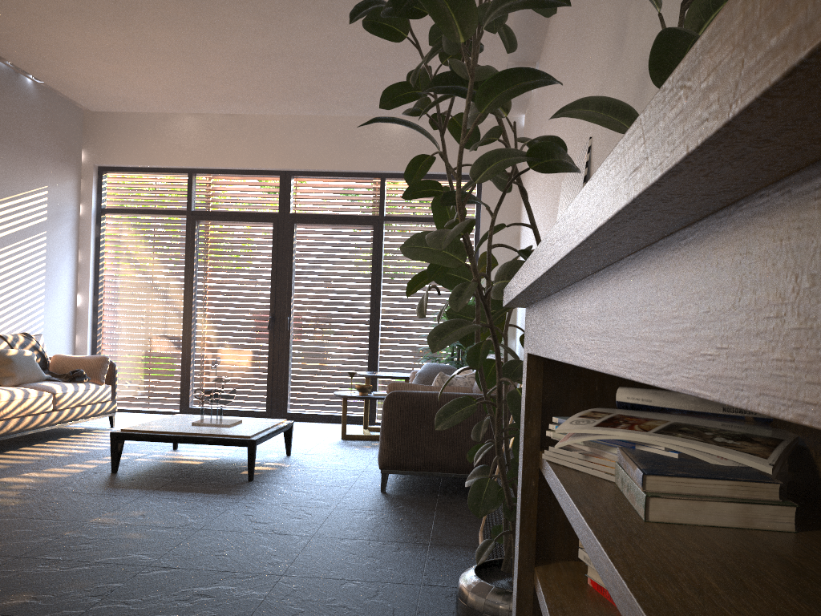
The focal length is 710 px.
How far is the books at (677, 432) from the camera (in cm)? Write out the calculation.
Endpoints: (574, 414), (789, 451)
Actual size ≈ 35.1 cm
Size in the image = √((789 − 574)² + (451 − 414)²) = 218 px
Depth = focal length × actual size ÷ size in the image = 710 × 35.1 ÷ 218 = 114.3 cm
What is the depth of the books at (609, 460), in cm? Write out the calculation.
Endpoints: (545, 456), (785, 465)
Actual size ≈ 39.7 cm
Size in the image = √((785 − 545)² + (465 − 456)²) = 240 px
Depth = focal length × actual size ÷ size in the image = 710 × 39.7 ÷ 240 = 117.4 cm
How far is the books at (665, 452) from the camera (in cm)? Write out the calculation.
Endpoints: (557, 443), (752, 465)
Actual size ≈ 33.5 cm
Size in the image = √((752 − 557)² + (465 − 443)²) = 196 px
Depth = focal length × actual size ÷ size in the image = 710 × 33.5 ÷ 196 = 121.4 cm
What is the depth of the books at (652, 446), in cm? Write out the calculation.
Endpoints: (545, 432), (732, 461)
Actual size ≈ 32.0 cm
Size in the image = √((732 − 545)² + (461 − 432)²) = 189 px
Depth = focal length × actual size ÷ size in the image = 710 × 32.0 ÷ 189 = 120.2 cm
